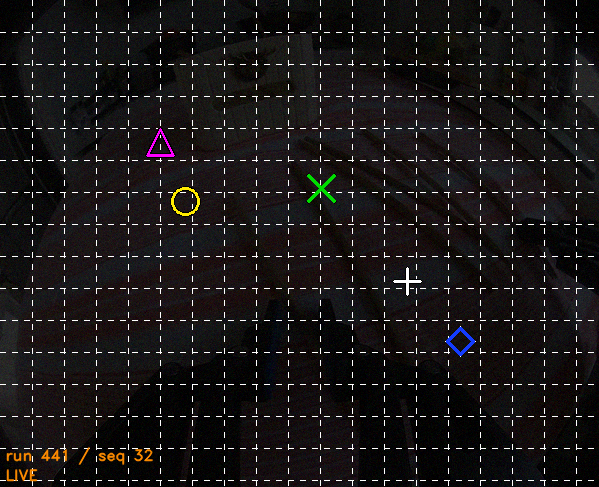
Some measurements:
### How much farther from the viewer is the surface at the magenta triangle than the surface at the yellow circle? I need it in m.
0.098 metres.

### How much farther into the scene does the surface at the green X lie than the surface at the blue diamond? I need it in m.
0.085 metres.

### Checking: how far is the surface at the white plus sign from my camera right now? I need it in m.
0.134 metres.

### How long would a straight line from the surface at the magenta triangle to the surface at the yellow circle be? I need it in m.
0.195 metres.

